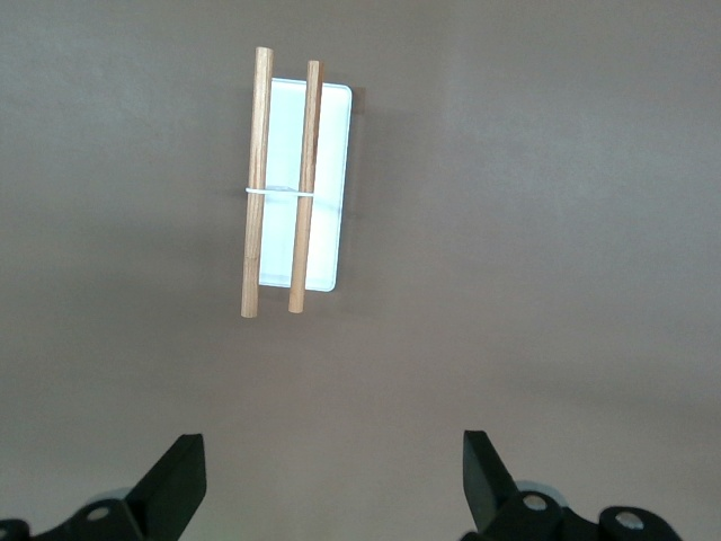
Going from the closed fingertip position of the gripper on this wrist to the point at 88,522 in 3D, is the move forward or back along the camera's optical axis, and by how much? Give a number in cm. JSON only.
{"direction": "back", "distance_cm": 6.4}

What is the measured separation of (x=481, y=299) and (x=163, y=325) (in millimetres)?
402

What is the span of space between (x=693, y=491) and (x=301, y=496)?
1.753ft

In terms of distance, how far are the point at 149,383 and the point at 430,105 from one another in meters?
0.50

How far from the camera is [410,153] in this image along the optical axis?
50.9 centimetres

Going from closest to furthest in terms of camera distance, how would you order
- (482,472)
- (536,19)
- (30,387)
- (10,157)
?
(482,472) < (536,19) < (10,157) < (30,387)

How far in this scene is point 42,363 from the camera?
563mm

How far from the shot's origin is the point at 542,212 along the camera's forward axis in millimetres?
520

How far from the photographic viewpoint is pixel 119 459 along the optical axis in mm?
590

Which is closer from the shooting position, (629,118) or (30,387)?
(629,118)

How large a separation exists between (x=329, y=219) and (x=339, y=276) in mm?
71

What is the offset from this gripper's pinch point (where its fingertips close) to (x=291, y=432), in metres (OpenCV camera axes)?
(-0.087, 0.147, 0.416)

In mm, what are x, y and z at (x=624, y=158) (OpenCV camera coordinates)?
(305, -137, 507)

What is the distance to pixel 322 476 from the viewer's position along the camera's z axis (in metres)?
0.59

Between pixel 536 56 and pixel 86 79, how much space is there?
51.4 centimetres

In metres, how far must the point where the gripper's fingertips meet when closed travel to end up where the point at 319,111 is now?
0.32

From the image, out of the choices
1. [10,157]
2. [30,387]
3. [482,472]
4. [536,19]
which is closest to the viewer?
[482,472]

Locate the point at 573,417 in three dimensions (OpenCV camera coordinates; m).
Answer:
(0.276, 0.187, 0.571)

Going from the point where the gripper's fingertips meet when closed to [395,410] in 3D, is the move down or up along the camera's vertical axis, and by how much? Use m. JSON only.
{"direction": "down", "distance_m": 0.115}

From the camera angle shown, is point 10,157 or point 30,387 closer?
point 10,157

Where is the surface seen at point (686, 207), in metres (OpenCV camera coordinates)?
(0.386, -0.081, 0.517)

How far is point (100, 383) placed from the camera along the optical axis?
569 millimetres

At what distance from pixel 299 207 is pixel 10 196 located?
378 millimetres

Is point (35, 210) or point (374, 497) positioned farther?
point (374, 497)

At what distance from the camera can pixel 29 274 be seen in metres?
0.54

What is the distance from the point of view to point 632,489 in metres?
0.59

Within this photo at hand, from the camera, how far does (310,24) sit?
1.587 ft
